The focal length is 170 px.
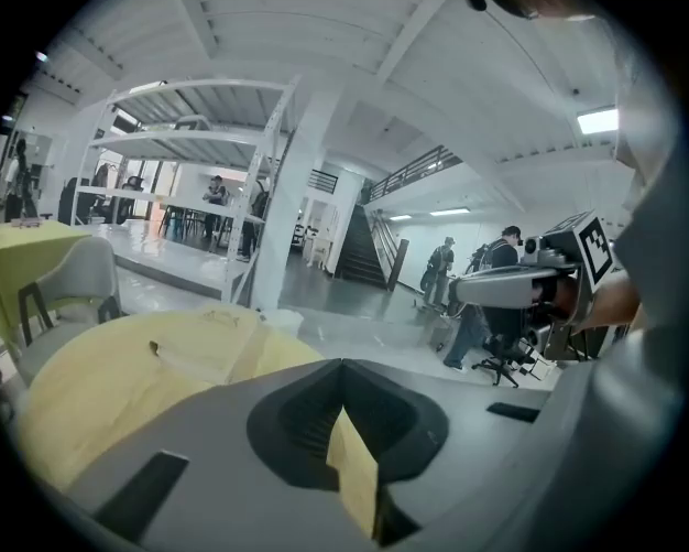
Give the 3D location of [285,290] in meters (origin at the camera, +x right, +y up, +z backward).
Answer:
(-0.728, -0.179, -1.984)

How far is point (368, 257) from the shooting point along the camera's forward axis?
482.1cm

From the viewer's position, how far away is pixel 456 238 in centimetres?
388.6

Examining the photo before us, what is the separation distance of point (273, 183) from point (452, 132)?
222.9 cm

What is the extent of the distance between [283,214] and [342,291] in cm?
171.2

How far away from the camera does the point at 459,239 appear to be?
3.780m

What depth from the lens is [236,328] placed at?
325 mm

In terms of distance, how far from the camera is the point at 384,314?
217.1 cm

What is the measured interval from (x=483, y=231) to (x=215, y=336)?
15.225ft

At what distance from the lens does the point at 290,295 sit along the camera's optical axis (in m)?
1.861

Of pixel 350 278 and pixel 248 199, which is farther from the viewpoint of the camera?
pixel 350 278

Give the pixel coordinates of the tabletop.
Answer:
(111, 371)

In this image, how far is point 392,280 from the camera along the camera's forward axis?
13.250 feet

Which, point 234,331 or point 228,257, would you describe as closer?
point 234,331

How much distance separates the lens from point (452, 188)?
273.8 cm

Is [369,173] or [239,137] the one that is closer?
[239,137]

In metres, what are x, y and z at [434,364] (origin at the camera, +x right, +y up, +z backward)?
(1.086, -1.077, -1.738)

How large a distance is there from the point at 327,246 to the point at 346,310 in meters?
2.515
